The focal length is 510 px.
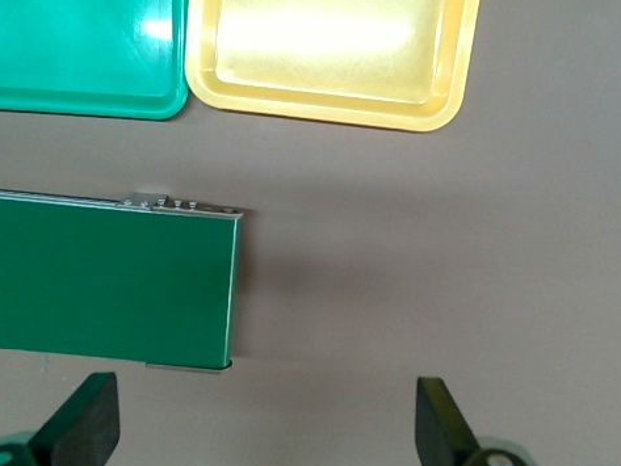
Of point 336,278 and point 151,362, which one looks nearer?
point 151,362

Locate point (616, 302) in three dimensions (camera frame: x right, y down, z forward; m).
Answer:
(0.334, 0.076, 0.559)

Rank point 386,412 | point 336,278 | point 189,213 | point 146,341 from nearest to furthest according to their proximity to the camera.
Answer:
point 189,213, point 146,341, point 336,278, point 386,412

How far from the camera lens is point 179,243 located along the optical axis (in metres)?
0.467

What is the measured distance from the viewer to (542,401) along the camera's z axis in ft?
1.928

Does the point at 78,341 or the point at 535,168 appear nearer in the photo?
the point at 78,341

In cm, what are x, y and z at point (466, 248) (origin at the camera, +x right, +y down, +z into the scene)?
(16.5, 1.6, 54.1)

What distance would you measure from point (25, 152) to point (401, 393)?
47.9 cm

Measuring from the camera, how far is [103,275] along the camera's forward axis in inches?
18.64

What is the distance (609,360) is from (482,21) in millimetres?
397

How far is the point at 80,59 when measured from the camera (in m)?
0.488

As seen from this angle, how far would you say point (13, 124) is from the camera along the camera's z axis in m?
0.504

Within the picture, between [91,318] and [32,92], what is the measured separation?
23.0 centimetres

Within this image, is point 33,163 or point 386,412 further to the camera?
point 386,412

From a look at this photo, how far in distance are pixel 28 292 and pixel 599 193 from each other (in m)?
0.577

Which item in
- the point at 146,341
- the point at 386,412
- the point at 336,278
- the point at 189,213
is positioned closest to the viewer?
the point at 189,213

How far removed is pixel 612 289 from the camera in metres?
0.555

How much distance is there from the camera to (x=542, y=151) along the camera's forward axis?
51.6cm

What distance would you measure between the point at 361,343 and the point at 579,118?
12.83 inches

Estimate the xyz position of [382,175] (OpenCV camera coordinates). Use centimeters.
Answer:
(7.4, -6.0, 52.1)

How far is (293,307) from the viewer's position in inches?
21.88

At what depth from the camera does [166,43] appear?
0.486 meters

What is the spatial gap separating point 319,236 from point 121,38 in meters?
0.280
